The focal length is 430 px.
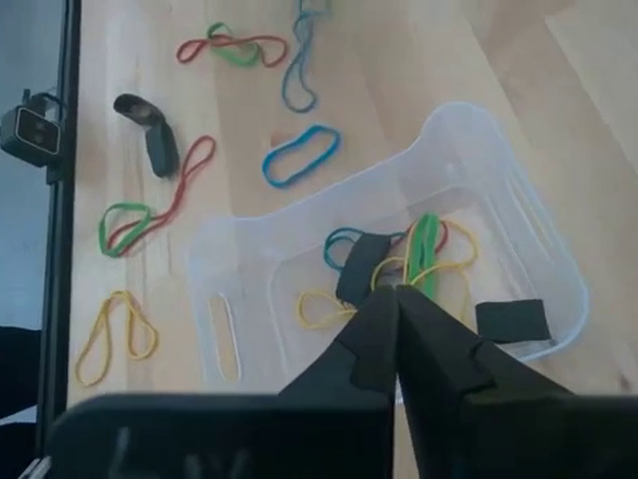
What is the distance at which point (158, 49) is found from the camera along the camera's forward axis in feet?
1.588

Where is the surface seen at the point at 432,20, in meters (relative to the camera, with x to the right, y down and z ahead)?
(0.095, -0.183, 0.351)

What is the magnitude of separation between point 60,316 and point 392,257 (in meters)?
0.319

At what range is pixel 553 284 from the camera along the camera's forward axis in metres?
0.255

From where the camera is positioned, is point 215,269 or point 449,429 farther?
point 215,269

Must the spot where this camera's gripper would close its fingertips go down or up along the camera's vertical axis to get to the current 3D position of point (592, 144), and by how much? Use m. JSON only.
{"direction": "up", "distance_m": 0.080}

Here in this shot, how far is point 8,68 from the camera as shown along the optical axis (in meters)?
2.411

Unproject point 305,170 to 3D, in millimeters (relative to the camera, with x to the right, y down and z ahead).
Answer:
(-11, -56, 352)

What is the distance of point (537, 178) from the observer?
27.8cm

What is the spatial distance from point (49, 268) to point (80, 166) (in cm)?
11.3

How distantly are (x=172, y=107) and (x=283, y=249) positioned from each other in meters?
0.216

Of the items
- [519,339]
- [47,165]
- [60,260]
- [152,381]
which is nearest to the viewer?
[519,339]

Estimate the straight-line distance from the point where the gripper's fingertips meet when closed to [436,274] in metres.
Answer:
0.186

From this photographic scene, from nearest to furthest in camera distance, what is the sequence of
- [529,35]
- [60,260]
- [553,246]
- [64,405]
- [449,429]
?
[449,429] → [553,246] → [529,35] → [64,405] → [60,260]

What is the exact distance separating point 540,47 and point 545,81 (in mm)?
31

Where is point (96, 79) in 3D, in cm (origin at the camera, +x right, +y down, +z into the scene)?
(-26.2, -18.9, 51.5)

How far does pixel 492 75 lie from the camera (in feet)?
1.029

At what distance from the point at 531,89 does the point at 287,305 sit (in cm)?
23.7

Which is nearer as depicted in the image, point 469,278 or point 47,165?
point 469,278

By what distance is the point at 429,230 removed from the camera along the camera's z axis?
0.287 m

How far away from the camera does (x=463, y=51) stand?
1.083 feet

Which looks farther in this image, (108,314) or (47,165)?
(47,165)

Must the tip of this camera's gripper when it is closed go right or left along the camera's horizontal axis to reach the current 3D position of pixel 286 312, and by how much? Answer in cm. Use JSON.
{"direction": "left", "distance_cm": 4.0}

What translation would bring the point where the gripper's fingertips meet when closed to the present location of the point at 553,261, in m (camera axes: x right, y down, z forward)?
(0.130, -0.004, 0.150)

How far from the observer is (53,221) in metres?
0.457

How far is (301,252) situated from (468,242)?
12.4cm

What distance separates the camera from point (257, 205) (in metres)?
0.363
